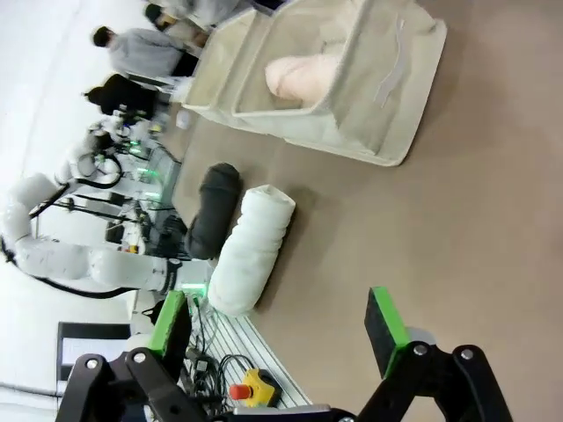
Query: I'd like to know which is nearer the camera: the spot at (251, 14) or the pale pink towel at pixel (300, 77).
Result: The pale pink towel at pixel (300, 77).
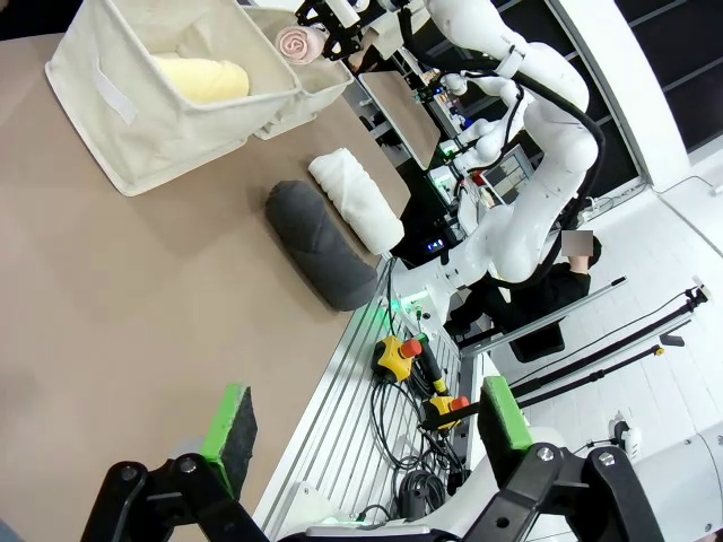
Query: I'd like to know which is nearer the camera: the spot at (237, 291) or the bench at pixel (102, 306).
Result: The bench at pixel (102, 306).
